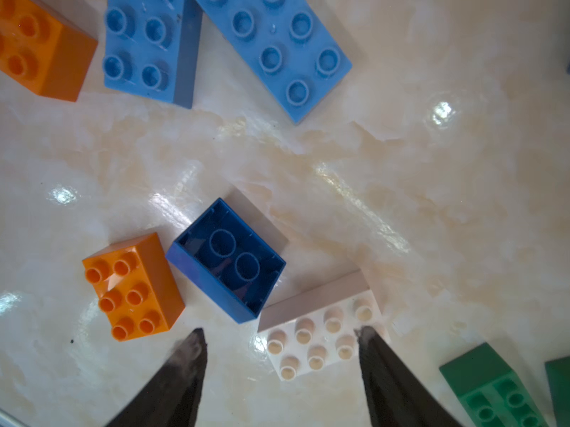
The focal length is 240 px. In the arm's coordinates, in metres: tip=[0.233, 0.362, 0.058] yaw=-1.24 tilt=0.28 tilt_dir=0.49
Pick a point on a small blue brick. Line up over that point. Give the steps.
Small blue brick: at (218, 252)
Spot straight below the gripper: (282, 285)
Error right in the picture ≈ -0.030 m
Error up in the picture ≈ 0.027 m
Picture right, in the arm's axes = (cos(yaw), sin(yaw)) = (cos(-1.24), sin(-1.24)) = (0.325, -0.946)
Picture up, in the arm's axes = (-sin(yaw), cos(yaw)) = (0.946, 0.325)
Move = error right × picture right + error up × picture up = -0.030 × (0.325, -0.946) + 0.027 × (0.946, 0.325) = (0.016, 0.037) m
Target = tip + move = (0.233, 0.362) + (0.016, 0.037) = (0.249, 0.399) m
Distance to move = √(0.016² + 0.037²) = 0.040 m
Lined up before the move (within 0.02 m)? 0.040 ≥ 0.02, so no
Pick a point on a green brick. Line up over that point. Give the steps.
Green brick: at (491, 392)
Spot straight below the gripper: (282, 285)
Error right in the picture ≈ 0.112 m
Error up in the picture ≈ -0.046 m
Picture right, in the arm's axes = (cos(yaw), sin(yaw)) = (cos(-1.24), sin(-1.24)) = (0.325, -0.946)
Picture up, in the arm's axes = (-sin(yaw), cos(yaw)) = (0.946, 0.325)
Move = error right × picture right + error up × picture up = 0.112 × (0.325, -0.946) + (-0.046) × (0.946, 0.325) = (-0.007, -0.121) m
Target = tip + move = (0.233, 0.362) + (-0.007, -0.121) = (0.226, 0.241) m
Distance to move = √((-0.007)² + (-0.121)²) = 0.121 m
Lined up before the move (within 0.02 m)? 0.121 ≥ 0.02, so no
